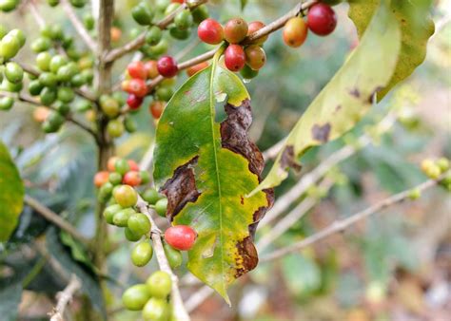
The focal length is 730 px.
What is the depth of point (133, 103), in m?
0.43
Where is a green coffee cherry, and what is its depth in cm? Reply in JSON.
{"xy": [135, 297], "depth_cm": 29.9}
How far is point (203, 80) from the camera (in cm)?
36.8
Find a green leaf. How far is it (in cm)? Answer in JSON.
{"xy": [212, 175], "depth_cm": 37.0}
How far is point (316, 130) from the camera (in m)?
0.31
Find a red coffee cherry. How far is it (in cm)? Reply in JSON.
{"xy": [322, 19], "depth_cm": 33.4}
